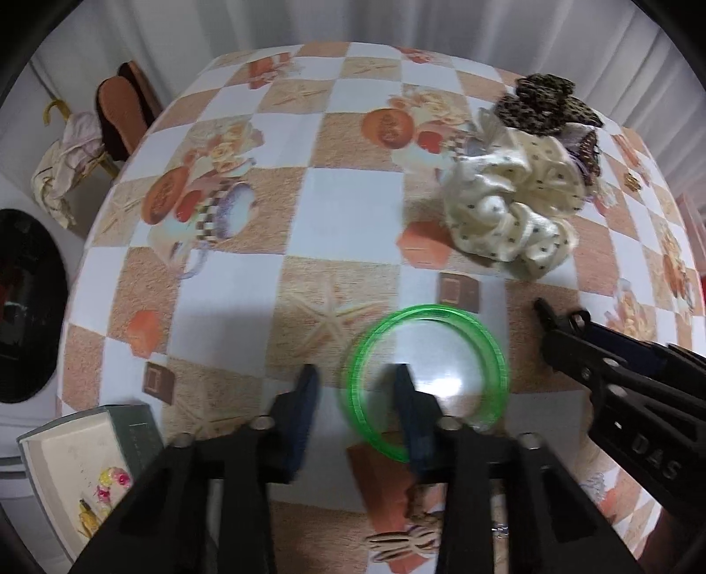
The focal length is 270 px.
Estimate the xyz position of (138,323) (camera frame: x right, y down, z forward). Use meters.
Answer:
(-0.138, 0.014, 0.132)

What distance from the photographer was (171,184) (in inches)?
6.33

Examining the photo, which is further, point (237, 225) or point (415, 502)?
point (237, 225)

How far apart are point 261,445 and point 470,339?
0.365ft

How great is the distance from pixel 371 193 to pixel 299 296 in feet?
0.250

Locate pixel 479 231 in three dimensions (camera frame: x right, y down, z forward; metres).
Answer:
(0.063, -0.036, 0.127)

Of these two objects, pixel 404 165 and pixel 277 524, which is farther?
pixel 404 165

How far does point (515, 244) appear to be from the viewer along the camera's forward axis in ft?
0.413

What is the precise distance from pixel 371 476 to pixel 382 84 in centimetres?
30.3

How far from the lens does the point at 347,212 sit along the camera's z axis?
154 mm

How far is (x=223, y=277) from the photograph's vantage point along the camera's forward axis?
0.142 meters

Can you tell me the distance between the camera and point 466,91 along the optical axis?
201 mm

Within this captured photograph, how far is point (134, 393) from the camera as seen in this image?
0.120 metres

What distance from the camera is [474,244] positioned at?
0.135 meters

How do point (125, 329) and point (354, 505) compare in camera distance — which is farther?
point (125, 329)

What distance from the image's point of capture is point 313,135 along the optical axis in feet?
0.569

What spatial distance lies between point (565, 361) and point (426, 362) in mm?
74
